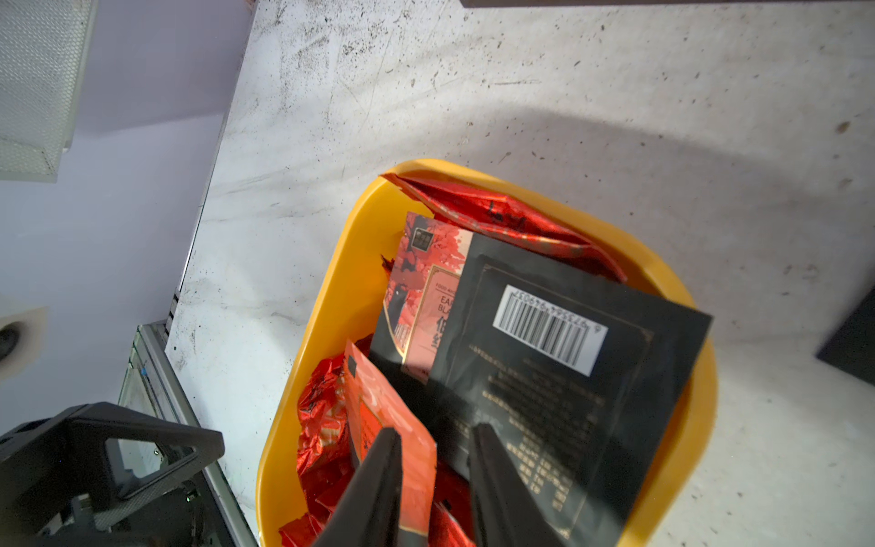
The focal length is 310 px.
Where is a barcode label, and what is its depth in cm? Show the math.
Position in the image: (551, 329)
Edges: (539, 351), (558, 306)
Apparent span = sqrt((558 - 539)^2 + (351 - 306)^2) = 49 px
Real span: about 1.6 cm
Distance from the camera = focal length * real span / apparent span = 310 * 1.6 / 49 = 10.1 cm
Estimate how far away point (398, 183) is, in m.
0.142
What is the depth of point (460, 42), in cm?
21.4
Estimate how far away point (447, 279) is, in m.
0.134
